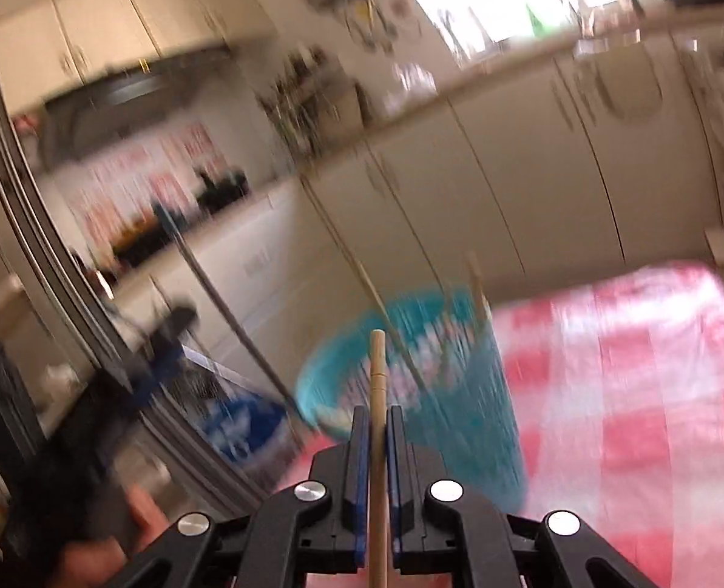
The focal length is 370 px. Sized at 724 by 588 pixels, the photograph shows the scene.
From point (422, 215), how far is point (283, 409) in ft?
3.027

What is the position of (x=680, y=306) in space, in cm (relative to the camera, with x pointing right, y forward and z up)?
(33.7, 29.0, -0.4)

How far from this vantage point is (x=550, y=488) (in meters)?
0.234

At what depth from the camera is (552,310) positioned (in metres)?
0.422

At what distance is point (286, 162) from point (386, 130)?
0.794 m

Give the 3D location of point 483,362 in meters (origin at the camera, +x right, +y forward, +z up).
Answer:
(0.071, 0.206, -0.039)

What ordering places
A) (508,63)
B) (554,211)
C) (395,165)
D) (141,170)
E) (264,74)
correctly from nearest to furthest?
(508,63) → (554,211) → (395,165) → (141,170) → (264,74)

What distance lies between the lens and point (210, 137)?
1.933 m

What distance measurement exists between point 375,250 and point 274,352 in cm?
64.4

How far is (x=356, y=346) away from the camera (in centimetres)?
26.8

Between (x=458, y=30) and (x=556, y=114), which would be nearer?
(x=556, y=114)

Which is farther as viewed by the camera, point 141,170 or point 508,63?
point 141,170

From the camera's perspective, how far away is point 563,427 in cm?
27.7

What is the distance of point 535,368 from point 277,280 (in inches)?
50.33

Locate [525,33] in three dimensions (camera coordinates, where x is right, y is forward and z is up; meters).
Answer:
(0.710, 1.265, 1.204)

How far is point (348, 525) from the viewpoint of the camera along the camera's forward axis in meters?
0.072

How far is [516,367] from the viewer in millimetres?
377

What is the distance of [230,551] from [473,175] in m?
1.323

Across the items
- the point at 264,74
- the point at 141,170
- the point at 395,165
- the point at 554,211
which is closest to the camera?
the point at 554,211

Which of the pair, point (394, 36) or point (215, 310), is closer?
point (215, 310)

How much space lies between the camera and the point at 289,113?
1977mm

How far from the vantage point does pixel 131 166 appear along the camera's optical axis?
5.226 ft

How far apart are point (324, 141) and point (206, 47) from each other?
0.884 meters
